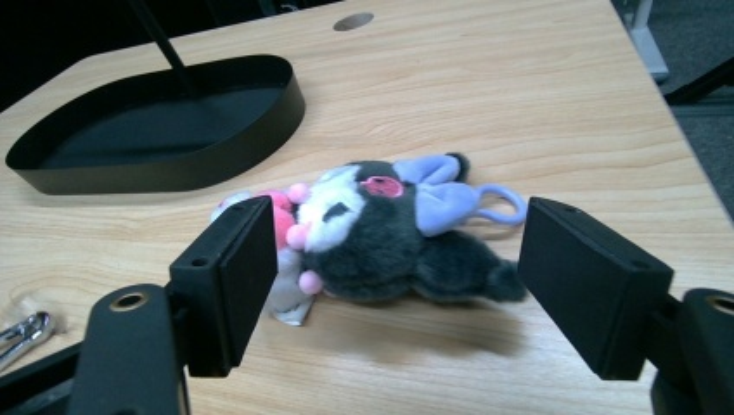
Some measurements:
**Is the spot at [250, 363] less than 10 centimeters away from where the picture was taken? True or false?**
false

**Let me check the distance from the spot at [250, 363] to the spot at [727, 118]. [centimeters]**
around 135.9 centimeters

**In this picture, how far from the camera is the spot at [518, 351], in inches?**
around 5.6 inches

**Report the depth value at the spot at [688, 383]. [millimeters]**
around 61 millimeters

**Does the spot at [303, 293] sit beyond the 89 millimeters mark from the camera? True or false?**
true

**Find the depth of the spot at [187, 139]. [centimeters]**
around 33.1 centimeters

